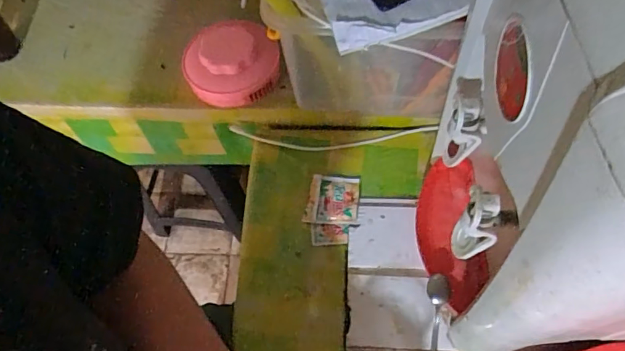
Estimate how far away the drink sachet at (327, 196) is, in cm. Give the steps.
Endpoints: (308, 199), (360, 199)
True size ≈ 7.5 cm
Size in pixels = 360 - 308 = 52 px
Focal length ≈ 470 px
Depth = focal length · true size / size in pixels = 470 · 7.5 / 52 = 67.8 cm
